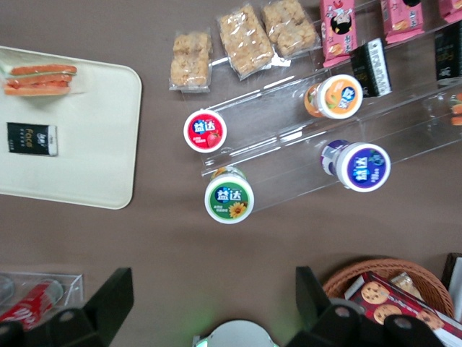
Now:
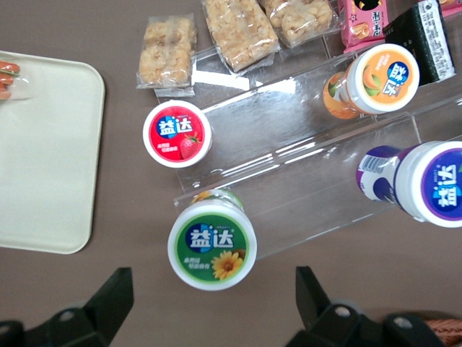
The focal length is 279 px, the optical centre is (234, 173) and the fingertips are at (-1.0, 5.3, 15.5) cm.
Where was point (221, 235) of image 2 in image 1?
[234, 193]
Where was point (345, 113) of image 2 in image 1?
[317, 114]
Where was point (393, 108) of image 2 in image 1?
[344, 116]
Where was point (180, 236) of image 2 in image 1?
[211, 193]
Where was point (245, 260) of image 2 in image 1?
[247, 208]
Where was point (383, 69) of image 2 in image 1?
[338, 91]
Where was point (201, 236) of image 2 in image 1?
[223, 193]
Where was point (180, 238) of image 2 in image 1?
[212, 195]
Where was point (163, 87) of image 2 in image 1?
[188, 89]
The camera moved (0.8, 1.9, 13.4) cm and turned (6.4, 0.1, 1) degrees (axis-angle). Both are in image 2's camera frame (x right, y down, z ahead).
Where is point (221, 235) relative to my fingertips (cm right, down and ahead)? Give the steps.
Same point in image 1: (234, 193)
Lens distortion: small
Without the rotation = (234, 193) rotated by (-6.4, -0.1, -1) degrees = (234, 225)
Disparity in x = 234 − 221 = 13 px
Pixels from centre = 234 − 234 = 0 px
Depth = (focal length × move right − pixels from centre × move ahead) / disparity = (279 × 0.8 − 0 × 13.4) / 13 = (223.2 − 0) / 13 = 223.2 / 13 = 17.2 cm
Right of the camera = (x − centre x) × depth / focal length = (221 − 234) × 17.2 / 279 = -0.8 cm
Down from the camera = (y − centre y) × depth / focal length = (235 − 173) × 17.2 / 279 = 3.8 cm
From the fingertips = (right, down, depth) − fingertips = (-0.8, 3.8, 17.2) − (-1.0, 5.3, 15.5) = (0.2, -1.5, 1.7) cm
Would the fingertips close on that exact spot? no
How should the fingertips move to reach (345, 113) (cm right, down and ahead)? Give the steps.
Same point in image 1: (317, 114)
Lens distortion: small
Without the rotation = (317, 114) rotated by (-6.4, -0.1, -1) degrees = (314, 145)
Disparity in y = 145 − 113 = 32 px
Pixels from centre = 145 − 173 = -28 px
Depth = (focal length × move down − pixels from centre × move ahead) / disparity = (279 × 1.9 − (-28) × 13.4) / 32 = (530.1 − (-375.2)) / 32 = 905.3 / 32 = 28.3 cm
Right of the camera = (x − centre x) × depth / focal length = (345 − 234) × 28.3 / 279 = 11.3 cm
Down from the camera = (y − centre y) × depth / focal length = (113 − 173) × 28.3 / 279 = -6.1 cm
From the fingertips = (right, down, depth) − fingertips = (11.3, -6.1, 28.3) − (-1.0, 5.3, 15.5) = (12.3, -11.4, 12.8) cm
Would the fingertips close on that exact spot? no
